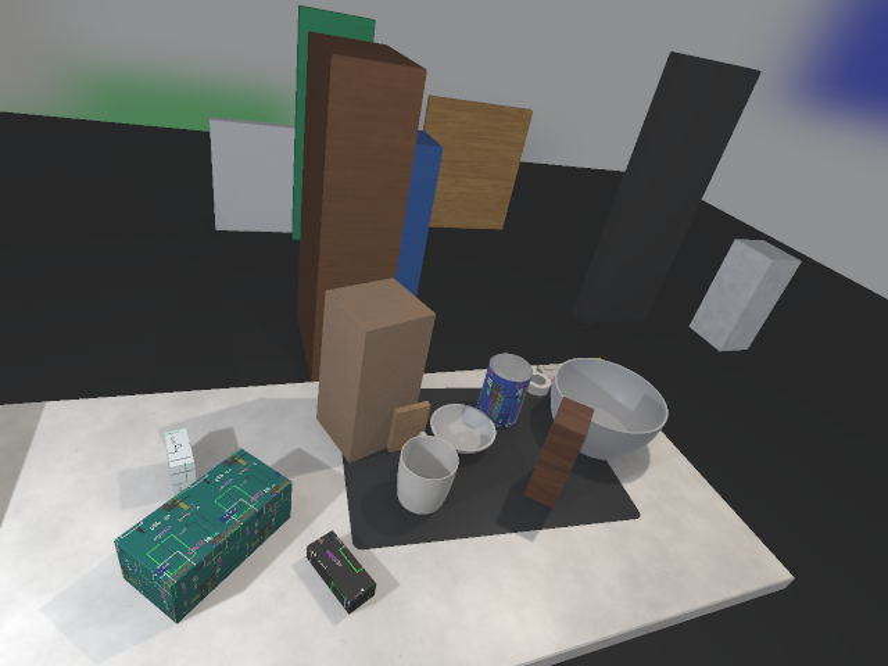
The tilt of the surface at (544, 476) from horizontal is 90°.
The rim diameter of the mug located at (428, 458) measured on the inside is 7.7 centimeters.
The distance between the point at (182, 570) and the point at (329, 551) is 16.0 centimeters.
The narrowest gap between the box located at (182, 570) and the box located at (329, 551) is 5.4 centimeters.
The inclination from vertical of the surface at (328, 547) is 90°.
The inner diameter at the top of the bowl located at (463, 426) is 9.9 centimeters.
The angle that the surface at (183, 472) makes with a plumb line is 0°.
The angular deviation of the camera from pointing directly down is 57°.
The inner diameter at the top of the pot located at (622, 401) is 18.7 centimeters.
